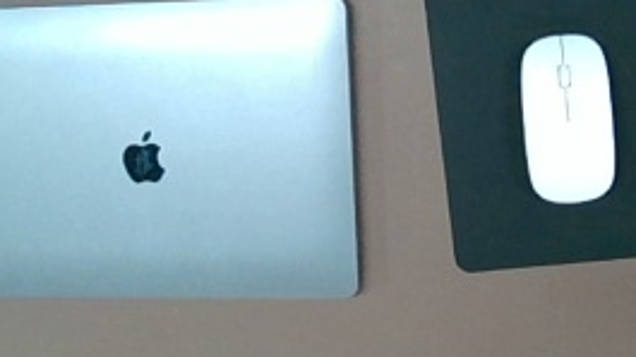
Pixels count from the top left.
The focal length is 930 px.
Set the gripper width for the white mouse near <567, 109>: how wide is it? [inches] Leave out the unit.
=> 2.3
